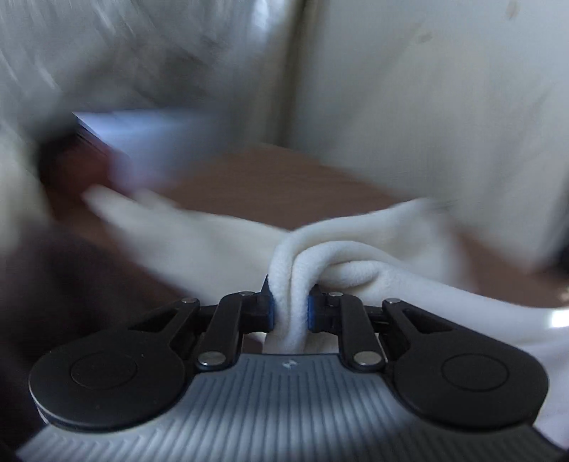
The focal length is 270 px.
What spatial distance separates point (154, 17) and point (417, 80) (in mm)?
750

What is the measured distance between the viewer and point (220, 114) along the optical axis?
0.955 metres

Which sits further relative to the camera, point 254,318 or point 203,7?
point 203,7

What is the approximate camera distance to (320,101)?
0.968 m

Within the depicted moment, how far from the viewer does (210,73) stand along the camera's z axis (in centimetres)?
79.8

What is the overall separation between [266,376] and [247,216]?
0.331m

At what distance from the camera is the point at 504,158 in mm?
562

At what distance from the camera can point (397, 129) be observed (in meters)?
0.708

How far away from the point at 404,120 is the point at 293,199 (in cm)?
49.1

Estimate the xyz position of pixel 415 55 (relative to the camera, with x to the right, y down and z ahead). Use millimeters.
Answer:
(374, -515, 609)

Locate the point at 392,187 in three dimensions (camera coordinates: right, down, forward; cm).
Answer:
(31.3, -12.8, 77.5)

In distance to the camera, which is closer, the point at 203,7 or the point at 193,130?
the point at 203,7

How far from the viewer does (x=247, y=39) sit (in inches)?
31.13

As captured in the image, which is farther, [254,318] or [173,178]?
[173,178]

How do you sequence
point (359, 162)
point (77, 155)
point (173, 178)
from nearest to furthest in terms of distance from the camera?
1. point (77, 155)
2. point (173, 178)
3. point (359, 162)

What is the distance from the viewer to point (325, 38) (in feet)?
2.853

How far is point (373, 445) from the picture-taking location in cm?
3.7

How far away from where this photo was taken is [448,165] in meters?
0.648

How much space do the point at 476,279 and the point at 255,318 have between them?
0.371 metres

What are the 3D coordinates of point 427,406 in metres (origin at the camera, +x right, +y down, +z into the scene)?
(0.030, 0.038, 0.044)

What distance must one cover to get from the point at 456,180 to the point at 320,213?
0.491 m

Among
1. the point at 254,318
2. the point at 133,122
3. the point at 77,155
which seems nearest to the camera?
the point at 254,318

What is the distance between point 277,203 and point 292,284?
0.994ft
